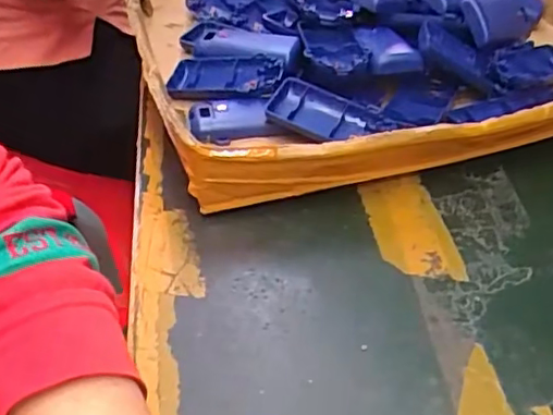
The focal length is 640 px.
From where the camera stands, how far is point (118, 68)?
2.723 ft

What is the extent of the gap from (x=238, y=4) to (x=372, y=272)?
32.0cm

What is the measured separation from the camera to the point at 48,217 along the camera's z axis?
0.993 ft

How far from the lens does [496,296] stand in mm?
385

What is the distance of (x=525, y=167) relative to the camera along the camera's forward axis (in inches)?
18.74

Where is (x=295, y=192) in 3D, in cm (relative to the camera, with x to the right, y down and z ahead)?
(1.3, -1.0, 43.8)

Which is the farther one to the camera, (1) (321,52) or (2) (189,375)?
(1) (321,52)

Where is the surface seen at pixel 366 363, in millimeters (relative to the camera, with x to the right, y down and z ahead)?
(51, 88, 354)

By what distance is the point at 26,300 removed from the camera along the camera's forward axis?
268mm

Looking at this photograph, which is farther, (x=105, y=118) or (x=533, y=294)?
(x=105, y=118)

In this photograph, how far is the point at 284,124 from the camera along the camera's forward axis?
47.3 centimetres

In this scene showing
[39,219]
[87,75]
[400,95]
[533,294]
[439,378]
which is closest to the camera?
[39,219]

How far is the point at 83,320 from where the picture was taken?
10.66 inches

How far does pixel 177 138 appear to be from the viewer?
41.6 cm

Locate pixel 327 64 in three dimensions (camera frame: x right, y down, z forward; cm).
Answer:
(3.9, -11.0, 49.8)

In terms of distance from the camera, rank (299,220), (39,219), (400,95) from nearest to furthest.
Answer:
(39,219) → (299,220) → (400,95)

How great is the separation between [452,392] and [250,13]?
1.324ft

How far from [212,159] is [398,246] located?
0.133m

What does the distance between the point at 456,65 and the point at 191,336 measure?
300mm

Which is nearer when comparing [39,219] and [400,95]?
[39,219]

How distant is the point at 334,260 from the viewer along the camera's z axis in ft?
1.356

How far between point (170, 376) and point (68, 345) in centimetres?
10.1

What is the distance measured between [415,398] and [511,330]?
0.247ft
